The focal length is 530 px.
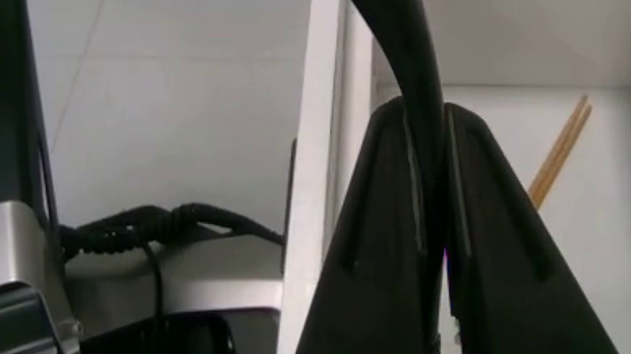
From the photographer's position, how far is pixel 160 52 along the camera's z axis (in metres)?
1.135

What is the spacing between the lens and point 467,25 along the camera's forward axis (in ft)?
1.313

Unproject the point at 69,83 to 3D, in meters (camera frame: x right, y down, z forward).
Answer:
(-0.496, -0.194, 1.142)

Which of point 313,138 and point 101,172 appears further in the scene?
point 101,172

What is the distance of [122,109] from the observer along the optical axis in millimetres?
1098

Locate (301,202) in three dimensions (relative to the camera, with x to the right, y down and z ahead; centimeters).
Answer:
(-0.6, 1.3, 27.9)

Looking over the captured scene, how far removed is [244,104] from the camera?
1.054 m

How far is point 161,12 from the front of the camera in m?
1.174

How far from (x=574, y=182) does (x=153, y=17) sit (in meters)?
0.991

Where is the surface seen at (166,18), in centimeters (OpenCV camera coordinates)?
(-31.4, -34.2, 116.4)

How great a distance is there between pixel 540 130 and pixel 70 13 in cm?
109.7

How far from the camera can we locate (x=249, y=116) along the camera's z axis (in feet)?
3.423

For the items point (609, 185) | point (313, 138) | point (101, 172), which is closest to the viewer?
point (313, 138)

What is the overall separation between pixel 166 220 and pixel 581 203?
60.8 centimetres

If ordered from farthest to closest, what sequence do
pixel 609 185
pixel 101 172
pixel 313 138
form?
pixel 101 172 → pixel 609 185 → pixel 313 138

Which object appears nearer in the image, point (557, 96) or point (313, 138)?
point (313, 138)

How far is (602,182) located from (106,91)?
3.176ft

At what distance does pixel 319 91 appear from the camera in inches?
12.03

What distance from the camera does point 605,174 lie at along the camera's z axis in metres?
0.444

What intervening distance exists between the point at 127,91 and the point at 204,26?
20.4 centimetres

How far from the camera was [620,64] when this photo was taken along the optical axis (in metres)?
0.428

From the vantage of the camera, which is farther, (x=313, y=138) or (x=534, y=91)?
(x=534, y=91)

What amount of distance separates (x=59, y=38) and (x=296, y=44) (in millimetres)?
517
